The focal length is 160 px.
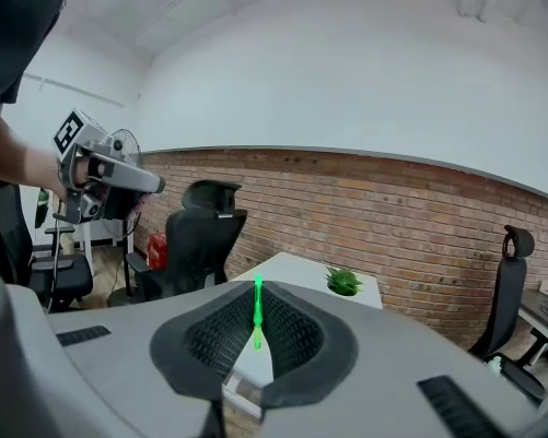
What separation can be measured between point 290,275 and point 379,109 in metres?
1.007

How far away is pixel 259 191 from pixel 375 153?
0.780 meters

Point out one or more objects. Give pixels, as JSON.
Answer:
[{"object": "star stick", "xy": [257, 308]}]

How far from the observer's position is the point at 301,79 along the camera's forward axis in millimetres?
855

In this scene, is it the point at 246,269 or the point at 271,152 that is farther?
the point at 246,269

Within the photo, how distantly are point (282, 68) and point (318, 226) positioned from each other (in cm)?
111.6

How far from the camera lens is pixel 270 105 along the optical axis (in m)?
0.954

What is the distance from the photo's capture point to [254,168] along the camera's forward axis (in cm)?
118.6

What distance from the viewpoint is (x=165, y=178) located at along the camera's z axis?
63.86 inches

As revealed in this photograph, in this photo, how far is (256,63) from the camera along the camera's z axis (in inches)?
37.44

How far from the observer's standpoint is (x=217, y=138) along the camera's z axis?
1.145 m

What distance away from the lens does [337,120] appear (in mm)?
819

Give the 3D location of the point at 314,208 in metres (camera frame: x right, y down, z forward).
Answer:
(0.258, -0.068, 1.045)

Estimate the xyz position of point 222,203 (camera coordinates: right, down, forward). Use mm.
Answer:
(-255, -75, 792)

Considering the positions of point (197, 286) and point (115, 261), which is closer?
point (197, 286)

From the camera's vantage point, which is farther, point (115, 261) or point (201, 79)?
point (115, 261)

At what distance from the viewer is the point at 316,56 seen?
79.0 cm

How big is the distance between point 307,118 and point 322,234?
716mm
